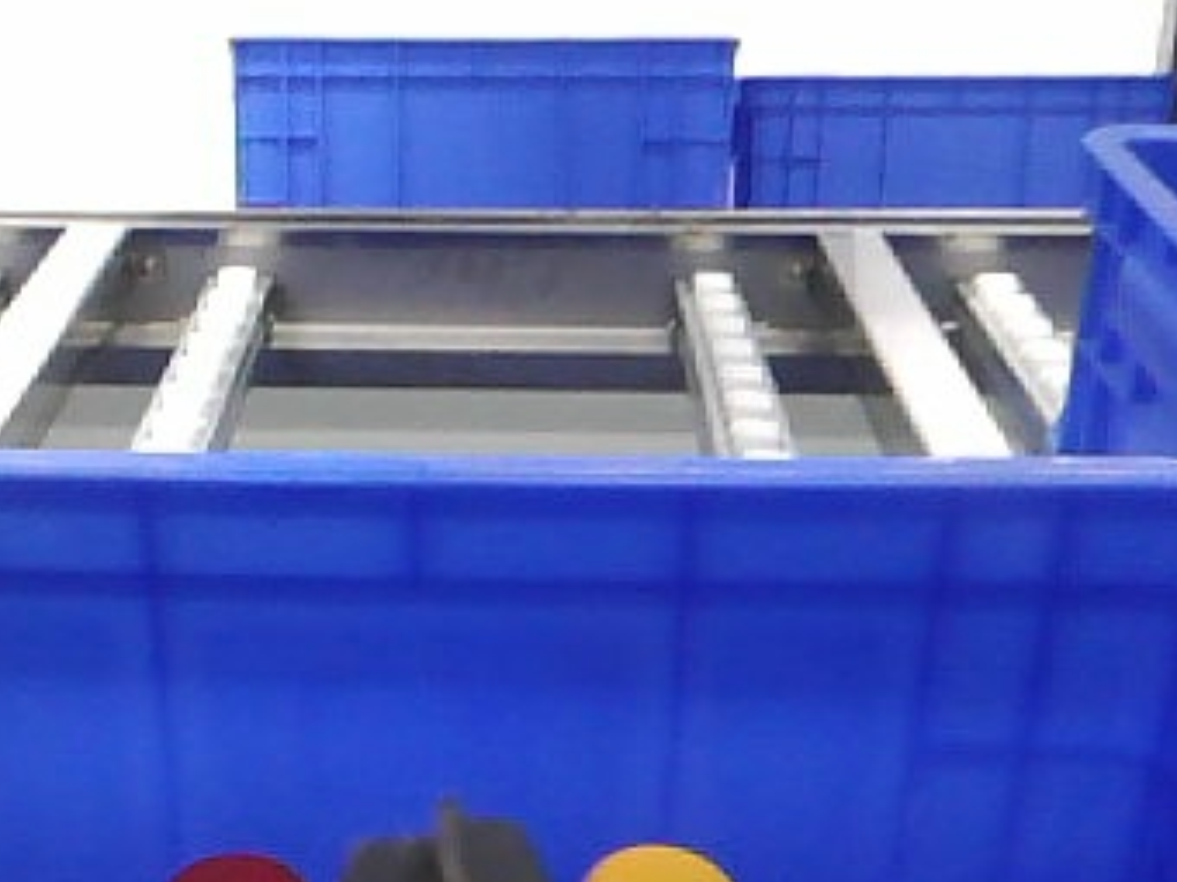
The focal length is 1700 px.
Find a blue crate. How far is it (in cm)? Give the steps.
Pixel: (351, 126)
Opposite edges: (237, 122), (728, 122)
Apparent span = 728 - 237 = 491 px
True span ≈ 42.7 cm
Distance = focal length × true span / apparent span = 1700 × 42.7 / 491 = 147.8 cm
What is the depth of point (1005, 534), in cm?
43.0
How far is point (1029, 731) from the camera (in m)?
0.455
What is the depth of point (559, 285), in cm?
112.0
